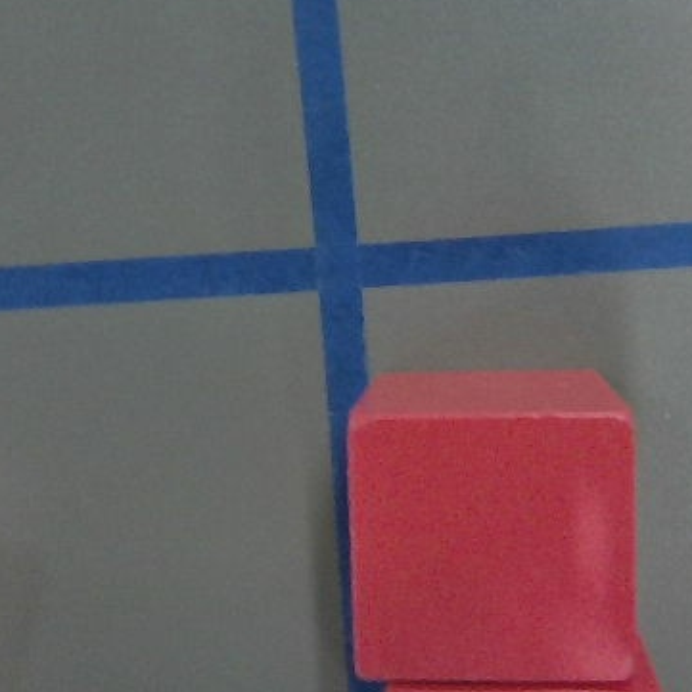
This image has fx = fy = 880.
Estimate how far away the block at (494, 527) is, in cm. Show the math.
Actual span: about 4.9 cm
Edge pixels: (352, 530), (634, 525)
Apparent span = sqrt((634 - 352)^2 + (530 - 525)^2) = 282 px
Distance = focal length * actual span / apparent span = 880 * 4.9 / 282 = 15.3 cm
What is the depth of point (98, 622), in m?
0.212
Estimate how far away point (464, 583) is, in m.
0.155
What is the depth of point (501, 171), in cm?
19.9
